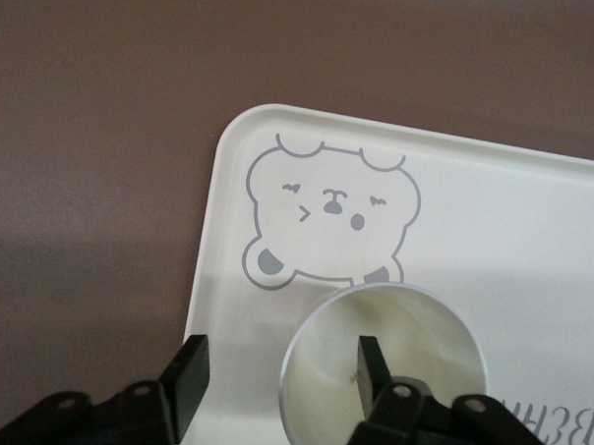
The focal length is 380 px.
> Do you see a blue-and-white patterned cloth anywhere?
No
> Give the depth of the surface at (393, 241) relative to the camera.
~224 millimetres
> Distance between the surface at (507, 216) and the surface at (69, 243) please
~257 millimetres
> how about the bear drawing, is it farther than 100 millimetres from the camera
Yes
